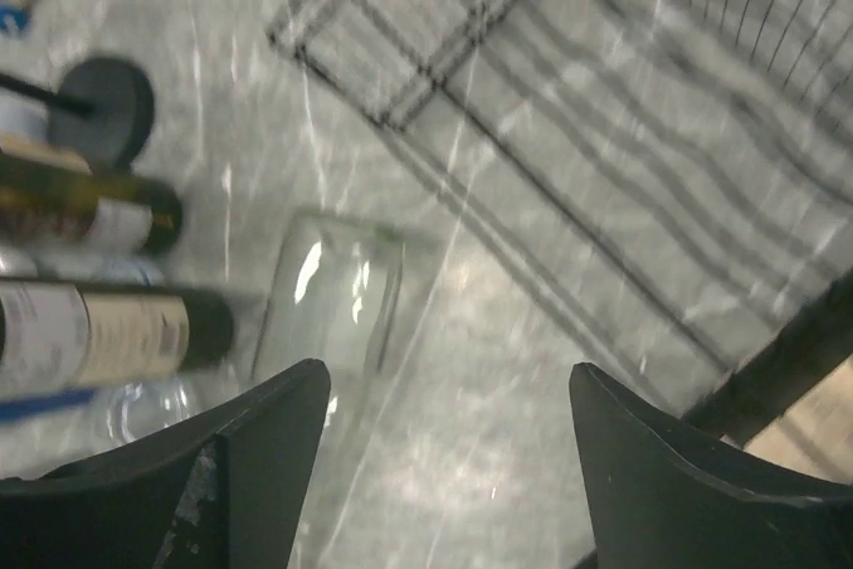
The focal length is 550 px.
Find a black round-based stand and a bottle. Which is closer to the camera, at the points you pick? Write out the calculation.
Black round-based stand: pixel (106, 132), depth ~ 48.8 cm
Bottle: pixel (18, 191), depth ~ 34.8 cm
Depths: 34.8 < 48.8
Answer: bottle
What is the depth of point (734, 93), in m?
0.348
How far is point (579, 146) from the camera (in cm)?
37.6
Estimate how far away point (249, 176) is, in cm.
46.0
